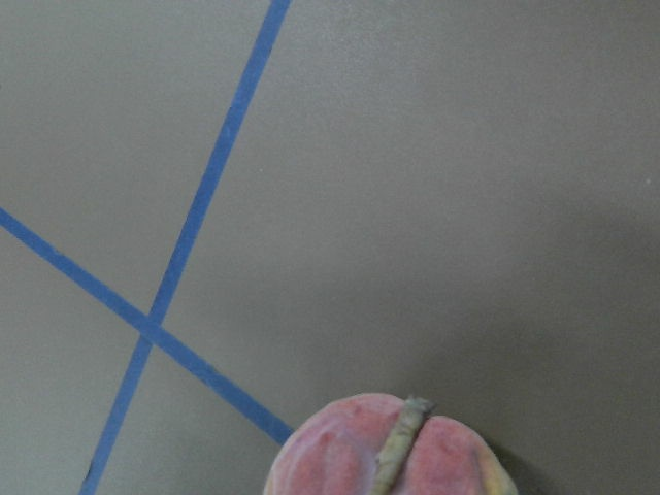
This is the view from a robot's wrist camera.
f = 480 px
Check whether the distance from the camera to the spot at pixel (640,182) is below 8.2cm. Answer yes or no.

no

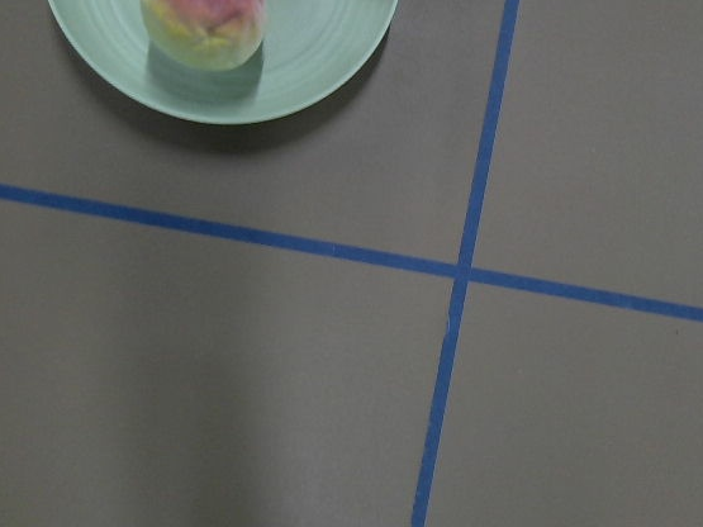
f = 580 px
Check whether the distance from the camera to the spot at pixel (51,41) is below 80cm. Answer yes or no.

yes

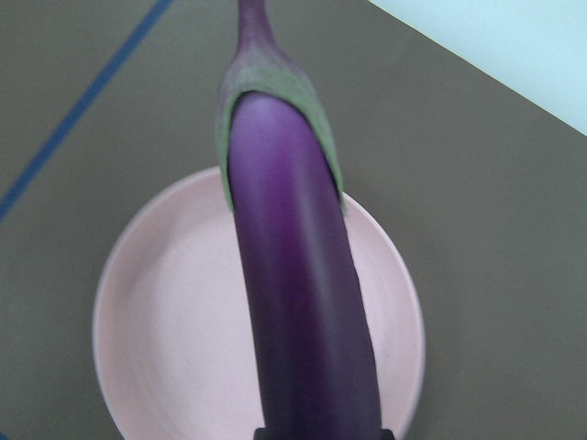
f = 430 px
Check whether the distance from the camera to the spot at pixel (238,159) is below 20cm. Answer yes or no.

yes

